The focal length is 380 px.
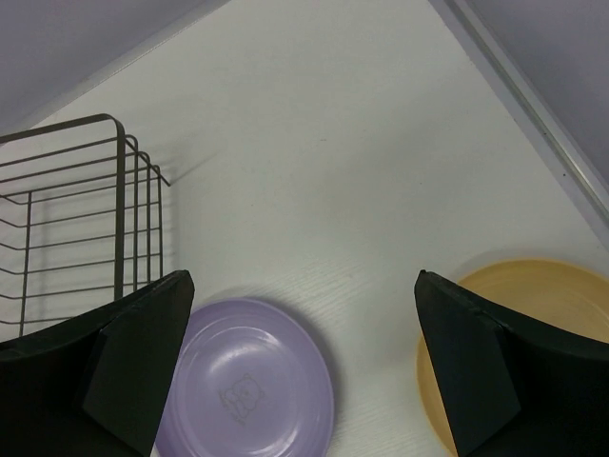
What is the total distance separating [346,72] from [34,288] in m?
0.47

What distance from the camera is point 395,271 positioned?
1.225ft

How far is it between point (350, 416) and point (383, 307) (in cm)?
10.9

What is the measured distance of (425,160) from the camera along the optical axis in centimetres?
38.7

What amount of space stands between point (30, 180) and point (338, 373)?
46.9 centimetres

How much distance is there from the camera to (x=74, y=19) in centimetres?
45.3

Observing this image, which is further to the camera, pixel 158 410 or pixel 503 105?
pixel 503 105

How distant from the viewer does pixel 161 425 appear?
0.39 meters

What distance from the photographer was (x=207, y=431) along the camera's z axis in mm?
386

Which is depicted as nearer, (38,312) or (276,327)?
(276,327)

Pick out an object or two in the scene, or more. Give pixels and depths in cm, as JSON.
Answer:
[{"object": "metal strip", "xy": [533, 105], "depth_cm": 38.1}, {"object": "purple plate", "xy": [252, 381], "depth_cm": 38.5}]

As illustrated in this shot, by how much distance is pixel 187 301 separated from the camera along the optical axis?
144 mm

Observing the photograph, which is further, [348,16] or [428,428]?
[348,16]

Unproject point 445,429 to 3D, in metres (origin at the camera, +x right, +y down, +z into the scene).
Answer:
(0.127, 0.178, 0.326)

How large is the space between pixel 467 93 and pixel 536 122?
0.07m

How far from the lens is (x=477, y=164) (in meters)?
0.37

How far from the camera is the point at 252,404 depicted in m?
0.38

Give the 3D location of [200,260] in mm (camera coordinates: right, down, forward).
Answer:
(-115, 38, 427)
